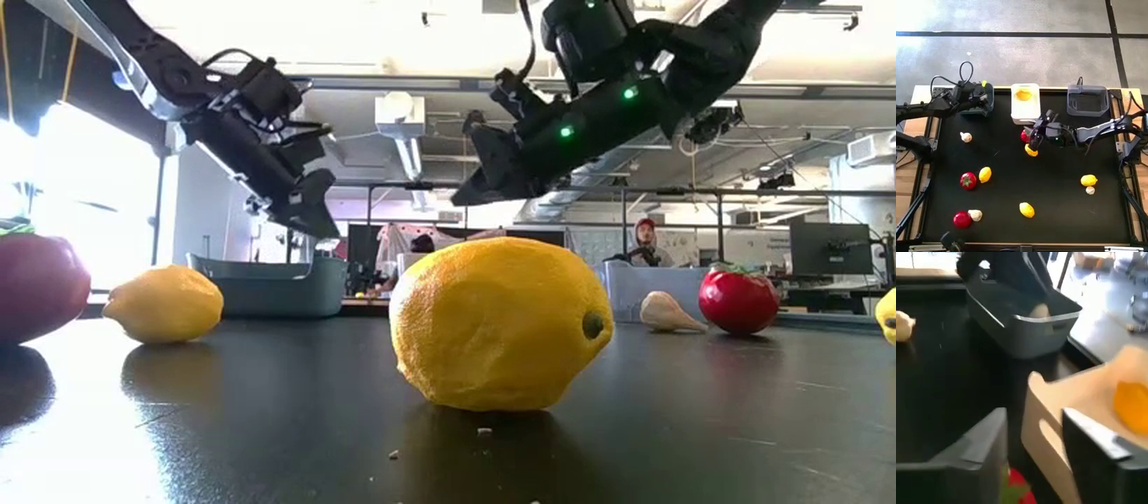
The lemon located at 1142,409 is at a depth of 26.8 cm.
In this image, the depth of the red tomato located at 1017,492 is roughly 15.4 cm.
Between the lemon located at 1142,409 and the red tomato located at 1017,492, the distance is 18.8 cm.
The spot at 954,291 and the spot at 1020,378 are 28.4 cm apart.
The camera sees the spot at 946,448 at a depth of 22.8 cm.
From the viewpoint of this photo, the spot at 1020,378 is 33.2 cm away.
